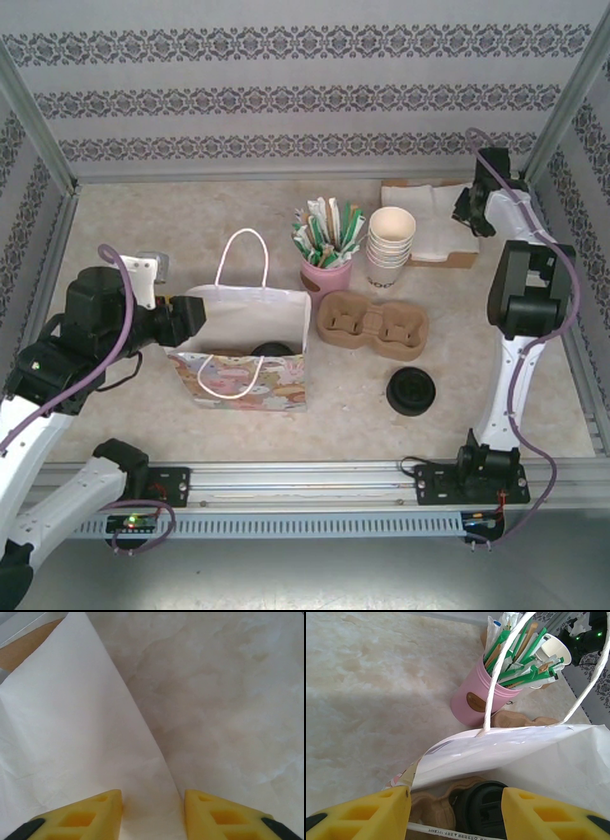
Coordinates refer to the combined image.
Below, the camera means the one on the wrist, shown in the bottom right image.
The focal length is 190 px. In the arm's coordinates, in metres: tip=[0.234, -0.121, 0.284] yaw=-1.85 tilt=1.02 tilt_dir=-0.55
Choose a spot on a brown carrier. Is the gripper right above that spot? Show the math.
Brown carrier: pixel (432, 807)
Going straight down, the gripper lands at: (390, 819)
Offset right in the picture ~ 0.060 m
Offset up in the picture ~ 0.019 m
Picture right, in the arm's axes = (cos(yaw), sin(yaw)) = (cos(-1.85), sin(-1.85)) = (-0.276, -0.961)
Picture up, in the arm's axes = (-sin(yaw), cos(yaw)) = (0.961, -0.276)
Move = offset right * picture right + offset up * picture up = 0.060 * (-0.276, -0.961) + 0.019 * (0.961, -0.276) = (0.002, -0.063) m
Target = tip + move = (0.234, -0.121) + (0.002, -0.063) = (0.236, -0.184) m
Length of the move = sqrt(0.002**2 + (-0.063)**2) = 0.063 m
Lined up (within 0.02 m)? 0.063 >= 0.02, so no
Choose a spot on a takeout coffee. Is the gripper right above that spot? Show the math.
Takeout coffee: pixel (481, 807)
Going straight down, the gripper lands at: (390, 819)
Offset right in the picture ~ 0.099 m
Offset up in the picture ~ 0.013 m
Picture right, in the arm's axes = (cos(yaw), sin(yaw)) = (cos(-1.85), sin(-1.85)) = (-0.276, -0.961)
Picture up, in the arm's axes = (-sin(yaw), cos(yaw)) = (0.961, -0.276)
Move = offset right * picture right + offset up * picture up = 0.099 * (-0.276, -0.961) + 0.013 * (0.961, -0.276) = (-0.015, -0.099) m
Target = tip + move = (0.234, -0.121) + (-0.015, -0.099) = (0.219, -0.220) m
Length of the move = sqrt((-0.015)**2 + (-0.099)**2) = 0.100 m
Lined up (within 0.02 m)? 0.100 >= 0.02, so no
